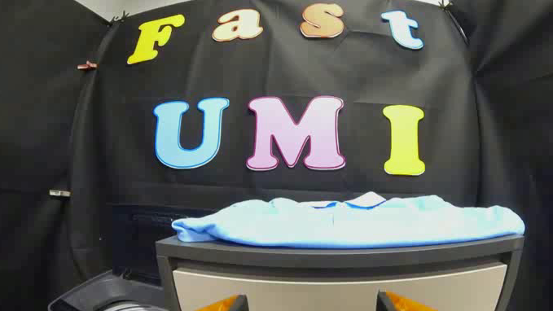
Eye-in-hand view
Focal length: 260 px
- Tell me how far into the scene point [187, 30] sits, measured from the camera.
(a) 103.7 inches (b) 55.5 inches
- b
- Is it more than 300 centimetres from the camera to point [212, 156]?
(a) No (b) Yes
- a
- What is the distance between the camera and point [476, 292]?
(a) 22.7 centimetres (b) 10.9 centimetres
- a
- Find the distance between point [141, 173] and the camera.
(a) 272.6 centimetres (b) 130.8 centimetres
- b
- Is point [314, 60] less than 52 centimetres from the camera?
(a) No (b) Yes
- a
